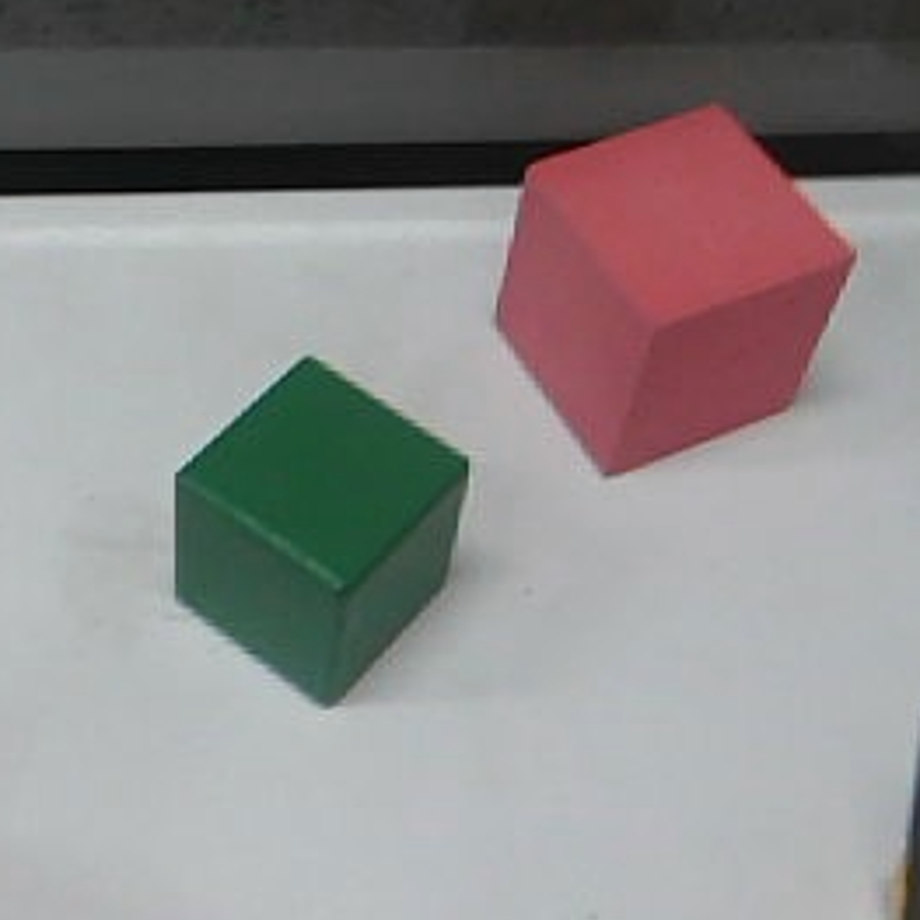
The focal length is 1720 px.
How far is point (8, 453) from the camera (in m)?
0.435
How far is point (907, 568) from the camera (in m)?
0.436
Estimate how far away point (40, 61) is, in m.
0.458
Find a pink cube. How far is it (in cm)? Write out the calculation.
Position in the image: (676, 274)
Edges: (513, 343), (823, 222)
Size in the image = √((823 − 513)² + (343 − 222)²) = 333 px
Actual size ≈ 8.5 cm
Distance = focal length × actual size ÷ size in the image = 1720 × 8.5 ÷ 333 = 43.9 cm
